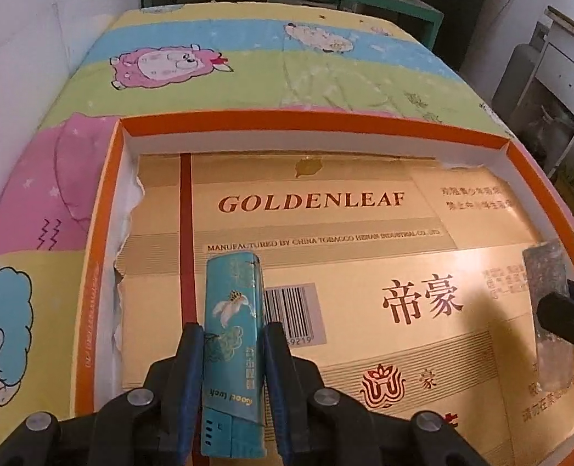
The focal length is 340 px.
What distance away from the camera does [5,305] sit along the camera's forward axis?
0.390ft

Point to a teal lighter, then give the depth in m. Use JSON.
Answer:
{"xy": [232, 334], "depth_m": 0.117}

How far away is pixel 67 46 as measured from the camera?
0.265 meters

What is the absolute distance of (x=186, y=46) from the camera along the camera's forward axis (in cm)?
32.0

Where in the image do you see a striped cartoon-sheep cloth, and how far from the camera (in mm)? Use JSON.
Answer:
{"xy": [266, 44], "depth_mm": 343}

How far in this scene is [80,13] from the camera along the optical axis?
28.3 centimetres

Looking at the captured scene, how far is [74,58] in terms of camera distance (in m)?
0.287

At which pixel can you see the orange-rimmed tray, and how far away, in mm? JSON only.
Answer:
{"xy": [99, 257], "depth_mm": 122}

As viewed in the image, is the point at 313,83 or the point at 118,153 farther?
the point at 313,83

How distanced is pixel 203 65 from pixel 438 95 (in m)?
0.257

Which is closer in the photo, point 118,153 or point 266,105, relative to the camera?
point 118,153

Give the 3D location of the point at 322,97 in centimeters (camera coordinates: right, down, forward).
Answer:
(3.4, -11.6, 27.4)

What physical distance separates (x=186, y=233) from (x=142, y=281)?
0.109 ft

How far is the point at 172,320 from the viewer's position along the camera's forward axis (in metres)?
0.132

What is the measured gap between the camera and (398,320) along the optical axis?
0.490 feet

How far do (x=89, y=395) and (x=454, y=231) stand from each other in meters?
0.207

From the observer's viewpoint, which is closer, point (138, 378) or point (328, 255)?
point (138, 378)

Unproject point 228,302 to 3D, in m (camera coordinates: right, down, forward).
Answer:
(-0.022, 0.026, 0.124)

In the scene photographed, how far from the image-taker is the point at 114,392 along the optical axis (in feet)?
0.353

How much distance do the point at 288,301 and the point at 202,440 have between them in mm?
71
